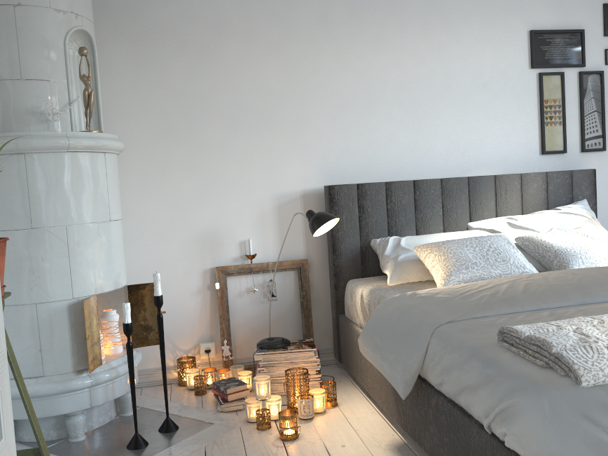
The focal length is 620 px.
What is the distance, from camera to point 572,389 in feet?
5.06

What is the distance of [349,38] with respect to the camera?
3590 mm

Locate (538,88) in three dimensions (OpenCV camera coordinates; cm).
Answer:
(145, -86, 383)

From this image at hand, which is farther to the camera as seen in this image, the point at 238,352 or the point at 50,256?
the point at 238,352

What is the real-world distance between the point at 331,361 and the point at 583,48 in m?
2.49

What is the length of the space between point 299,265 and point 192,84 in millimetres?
1180

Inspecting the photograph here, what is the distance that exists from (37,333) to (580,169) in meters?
3.25

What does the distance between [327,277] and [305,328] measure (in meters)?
0.33

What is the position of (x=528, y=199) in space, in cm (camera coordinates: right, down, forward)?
(134, -17, 368)

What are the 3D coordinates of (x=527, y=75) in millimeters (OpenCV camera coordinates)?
(1375, -941, 3812)

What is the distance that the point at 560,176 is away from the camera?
371 cm

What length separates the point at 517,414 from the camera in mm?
1600

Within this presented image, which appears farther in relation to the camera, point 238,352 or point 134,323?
point 238,352

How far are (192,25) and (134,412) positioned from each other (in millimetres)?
2056

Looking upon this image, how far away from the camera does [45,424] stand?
8.99 feet

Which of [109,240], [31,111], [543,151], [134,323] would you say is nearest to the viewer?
[31,111]

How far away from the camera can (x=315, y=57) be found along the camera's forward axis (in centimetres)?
356

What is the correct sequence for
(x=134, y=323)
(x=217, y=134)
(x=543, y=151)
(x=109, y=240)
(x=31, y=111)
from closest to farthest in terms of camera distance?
(x=31, y=111) < (x=109, y=240) < (x=134, y=323) < (x=217, y=134) < (x=543, y=151)

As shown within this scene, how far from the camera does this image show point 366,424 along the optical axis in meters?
2.72

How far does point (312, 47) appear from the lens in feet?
11.7

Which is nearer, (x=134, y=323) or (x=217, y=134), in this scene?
(x=134, y=323)

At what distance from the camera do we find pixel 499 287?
250cm

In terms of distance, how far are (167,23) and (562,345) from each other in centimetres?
267
